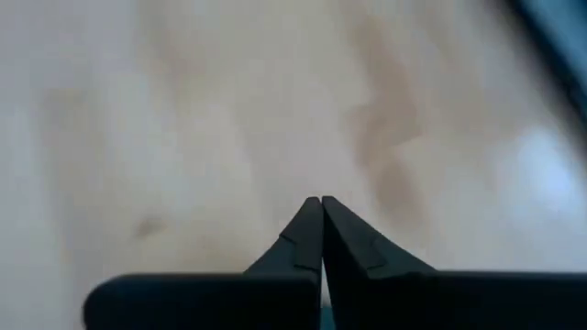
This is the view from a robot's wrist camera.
Relative to the camera, the spot at pixel (545, 93) sits at a depth of 36.2 centimetres.
Between the spot at pixel (374, 203) and the spot at pixel (400, 55), the one lying at greater depth is the spot at pixel (400, 55).
Out of the spot at pixel (198, 69) and the spot at pixel (71, 128), the one further from the camera is the spot at pixel (198, 69).
The camera sees the spot at pixel (472, 115) at a depth of 32.5 centimetres.
The vector from the spot at pixel (339, 166) to the spot at pixel (545, 93) has a length of 29.7 centimetres.
Measured from the camera, the spot at pixel (339, 166) is 26.9 centimetres away.
